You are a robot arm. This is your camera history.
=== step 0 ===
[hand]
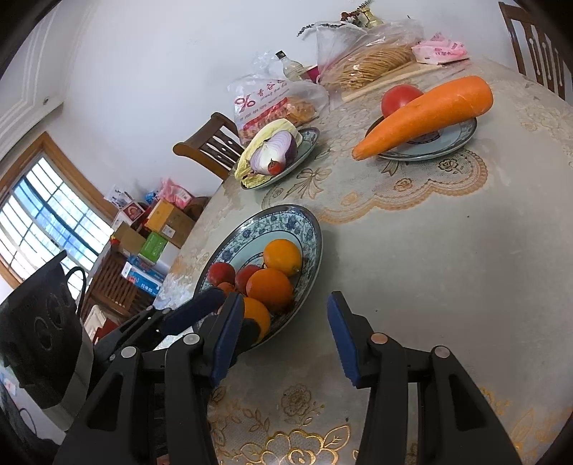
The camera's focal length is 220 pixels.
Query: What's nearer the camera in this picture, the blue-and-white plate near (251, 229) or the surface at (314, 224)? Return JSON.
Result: {"result": "surface at (314, 224)"}
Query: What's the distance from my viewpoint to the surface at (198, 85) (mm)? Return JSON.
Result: {"result_mm": 985}
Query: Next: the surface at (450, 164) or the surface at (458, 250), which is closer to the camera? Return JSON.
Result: {"result": "surface at (458, 250)"}
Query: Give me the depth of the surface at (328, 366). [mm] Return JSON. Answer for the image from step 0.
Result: {"result_mm": 127}
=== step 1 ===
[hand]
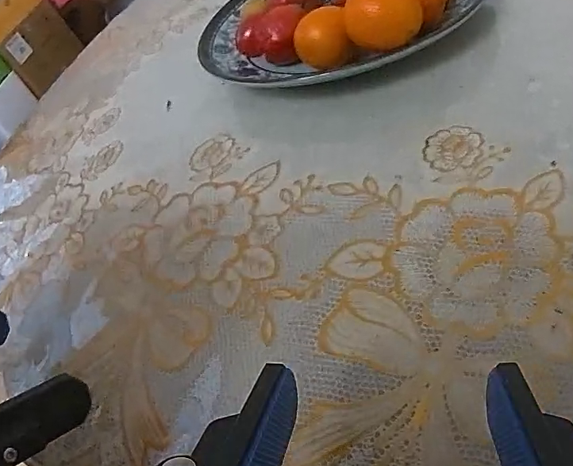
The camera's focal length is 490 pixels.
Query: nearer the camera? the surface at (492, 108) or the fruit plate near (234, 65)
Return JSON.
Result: {"result": "surface at (492, 108)"}
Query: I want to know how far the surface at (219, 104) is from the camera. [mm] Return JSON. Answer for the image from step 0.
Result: {"result_mm": 1091}
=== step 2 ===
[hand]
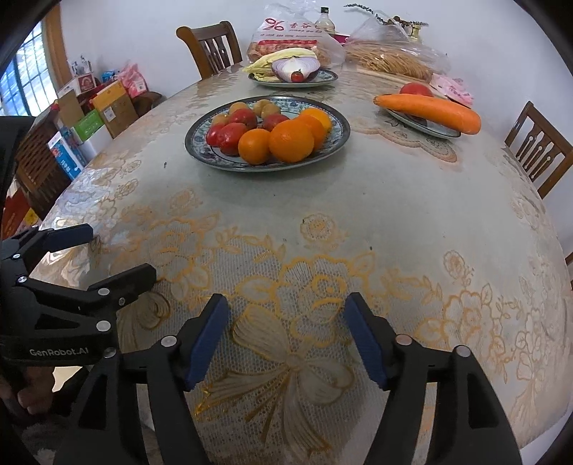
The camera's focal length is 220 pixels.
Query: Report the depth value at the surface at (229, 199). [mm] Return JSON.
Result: {"result_mm": 172}
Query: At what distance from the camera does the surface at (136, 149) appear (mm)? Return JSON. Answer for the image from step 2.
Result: {"result_mm": 239}
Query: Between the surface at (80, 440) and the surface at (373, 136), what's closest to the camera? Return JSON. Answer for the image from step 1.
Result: {"result": "surface at (80, 440)"}
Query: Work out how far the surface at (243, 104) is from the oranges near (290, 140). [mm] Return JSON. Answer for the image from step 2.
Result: {"result_mm": 136}
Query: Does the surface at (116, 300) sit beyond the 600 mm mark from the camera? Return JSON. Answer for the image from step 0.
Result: {"result": true}
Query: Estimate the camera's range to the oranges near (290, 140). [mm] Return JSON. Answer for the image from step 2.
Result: {"result_mm": 146}
